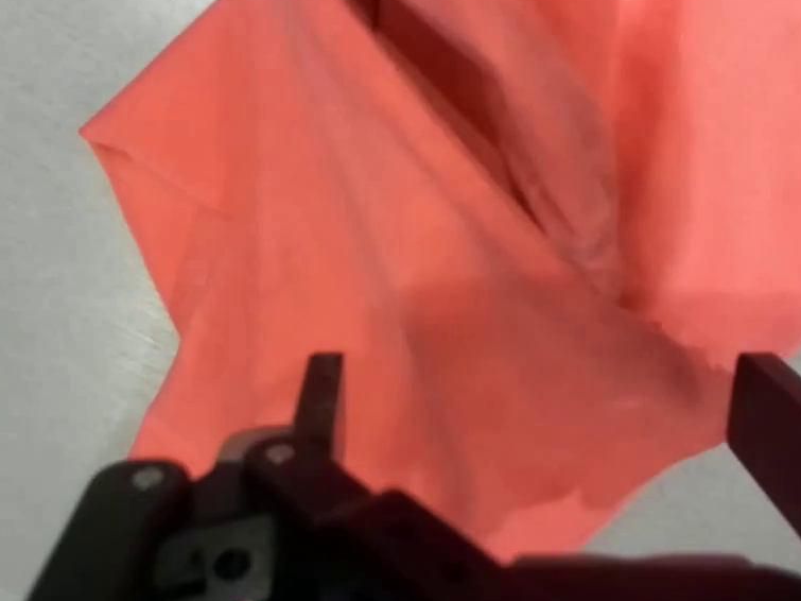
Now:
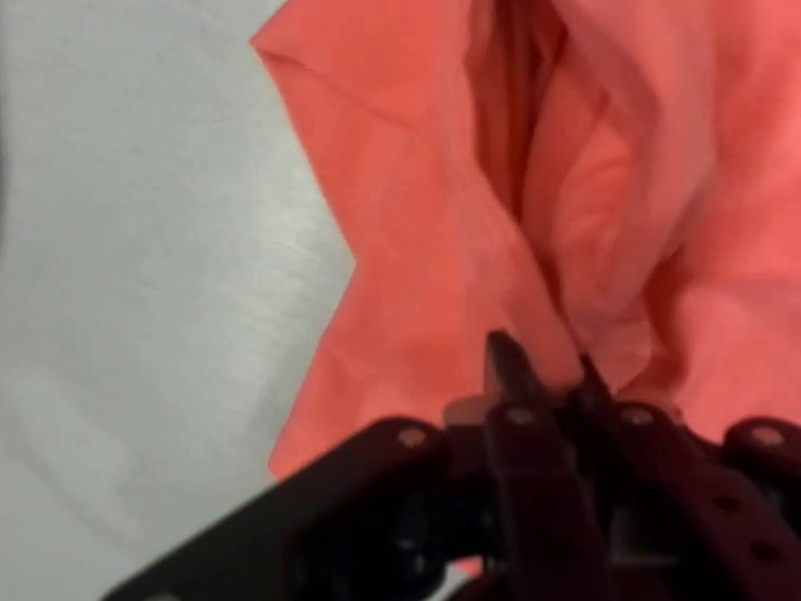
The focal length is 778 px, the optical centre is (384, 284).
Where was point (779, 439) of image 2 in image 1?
on the gripper
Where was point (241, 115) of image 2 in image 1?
[74, 200]
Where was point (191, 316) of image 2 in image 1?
[24, 391]
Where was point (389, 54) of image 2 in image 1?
[210, 159]
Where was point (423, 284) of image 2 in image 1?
[244, 372]
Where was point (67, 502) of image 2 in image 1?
out of view
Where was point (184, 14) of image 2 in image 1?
[18, 100]
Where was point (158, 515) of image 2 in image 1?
out of view
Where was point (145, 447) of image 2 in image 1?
out of view
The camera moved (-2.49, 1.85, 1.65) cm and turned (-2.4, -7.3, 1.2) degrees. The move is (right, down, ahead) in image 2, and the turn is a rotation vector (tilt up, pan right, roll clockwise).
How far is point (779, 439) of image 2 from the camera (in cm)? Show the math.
Same point in image 1: it moves with the camera, so can't triangulate
Depth ~ 11.8 cm
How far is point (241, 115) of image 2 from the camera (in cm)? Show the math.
Same point in image 1: (74, 200)
Lens distortion: small
With the camera's turn undone = (74, 200) rotated by (2.4, 7.3, -1.2) degrees = (181, 176)
Parallax in y = 176 - 115 = 61 px
Pixels from centre = 176 - 284 = -108 px
Depth = (focal length * move down - pixels from centre * move ahead) / parallax = (778 * 1.85 - (-108) * 1.65) / 61 = (1439.3 - (-178.2)) / 61 = 1617.5 / 61 = 26.5 cm
